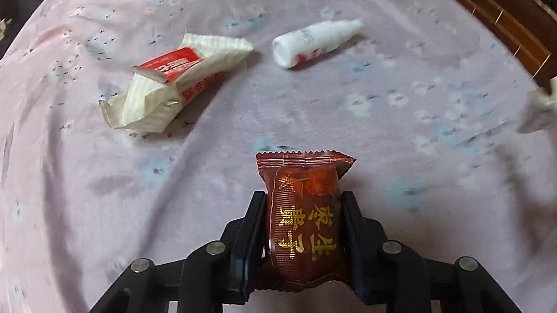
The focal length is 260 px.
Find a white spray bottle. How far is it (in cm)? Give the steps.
Position in the image: (314, 41)
Edge pixels: (311, 24), (323, 54)
Size in the image = √((323 - 311)² + (54 - 24)²) = 32 px
Real size ≈ 2.8 cm
Depth = focal length × real size / size in the image = 260 × 2.8 / 32 = 22.8 cm
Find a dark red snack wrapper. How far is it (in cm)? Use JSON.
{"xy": [303, 209], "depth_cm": 9.4}
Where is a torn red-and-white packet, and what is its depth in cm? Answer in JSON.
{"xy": [175, 79], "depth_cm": 15.0}
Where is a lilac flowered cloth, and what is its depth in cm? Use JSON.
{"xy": [389, 63], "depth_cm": 24.0}
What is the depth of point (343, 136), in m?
0.185
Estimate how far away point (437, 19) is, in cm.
32.2
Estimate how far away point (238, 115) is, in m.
0.184
